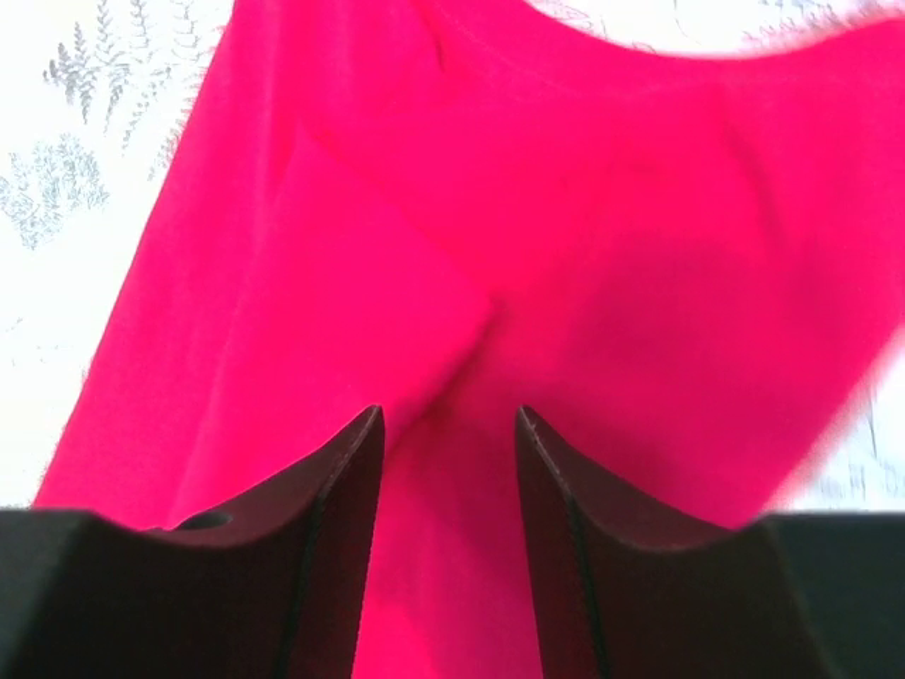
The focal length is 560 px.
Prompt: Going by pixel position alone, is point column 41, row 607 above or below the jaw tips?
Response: below

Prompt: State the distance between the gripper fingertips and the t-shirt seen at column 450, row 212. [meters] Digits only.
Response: 0.063

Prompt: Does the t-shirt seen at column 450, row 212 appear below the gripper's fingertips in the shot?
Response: no

